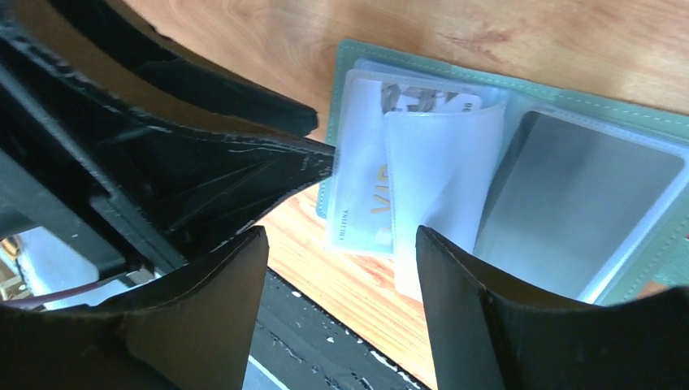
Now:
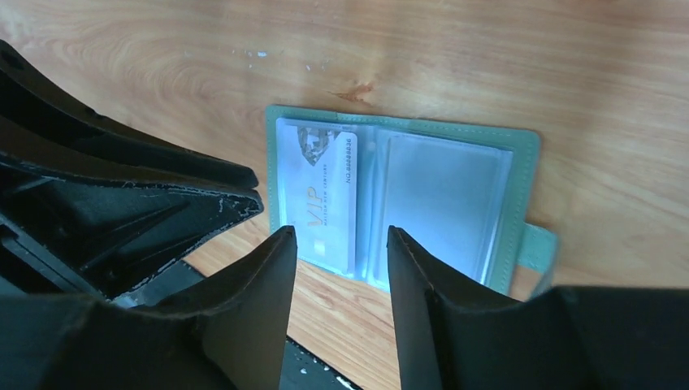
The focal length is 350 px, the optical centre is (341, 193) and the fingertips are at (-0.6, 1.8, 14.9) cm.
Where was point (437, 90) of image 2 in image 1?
[613, 54]
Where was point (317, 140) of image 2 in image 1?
[415, 104]
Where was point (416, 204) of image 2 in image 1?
[534, 202]
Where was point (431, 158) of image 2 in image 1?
[579, 146]
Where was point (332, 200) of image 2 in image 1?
[407, 185]
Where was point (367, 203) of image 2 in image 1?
[466, 193]
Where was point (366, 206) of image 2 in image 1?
[463, 197]
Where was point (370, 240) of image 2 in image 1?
[460, 233]
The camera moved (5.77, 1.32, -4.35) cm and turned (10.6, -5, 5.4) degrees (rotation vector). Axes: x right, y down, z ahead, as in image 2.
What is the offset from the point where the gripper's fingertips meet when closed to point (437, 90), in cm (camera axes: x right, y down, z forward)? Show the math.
In image 1: (613, 54)
Lens distortion: small
With the camera's turn undone = (613, 54) rotated by (-10.6, 5, -5.4) degrees = (634, 91)
Shift in x = 634 - 437 = 197 px
Pixels from centre = 634 - 341 = 293 px
Depth = (focal length * move right - pixels from centre * move ahead) / shift = (350 * 5.77 - 293 * (-4.35)) / 197 = (2019.5 - (-1274.55)) / 197 = 3294.05 / 197 = 16.7 cm
Right of the camera = (x - centre x) * depth / focal length = (437 - 341) * 16.7 / 350 = 4.6 cm
Down from the camera = (y - centre y) * depth / focal length = (90 - 193) * 16.7 / 350 = -4.9 cm
From the fingertips = (right, down, depth) - fingertips = (4.6, -4.9, 16.7) - (-0.6, 1.8, 14.9) = (5.2, -6.7, 1.8) cm
Between the fingers? no
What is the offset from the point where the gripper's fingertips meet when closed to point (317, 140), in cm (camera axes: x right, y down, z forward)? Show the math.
In image 1: (415, 104)
Lens distortion: small
With the camera's turn undone = (415, 104) rotated by (-10.6, 5, -5.4) degrees = (439, 161)
Shift in x = 439 - 317 = 122 px
Pixels from centre = 439 - 341 = 98 px
Depth = (focal length * move right - pixels from centre * move ahead) / shift = (350 * 5.77 - 98 * (-4.35)) / 122 = (2019.5 - (-426.3)) / 122 = 2445.8 / 122 = 20.0 cm
Right of the camera = (x - centre x) * depth / focal length = (317 - 341) * 20.0 / 350 = -1.4 cm
Down from the camera = (y - centre y) * depth / focal length = (140 - 193) * 20.0 / 350 = -3.0 cm
From the fingertips = (right, down, depth) - fingertips = (-1.4, -3.0, 20.0) - (-0.6, 1.8, 14.9) = (-0.8, -4.8, 5.1) cm
Between the fingers? no
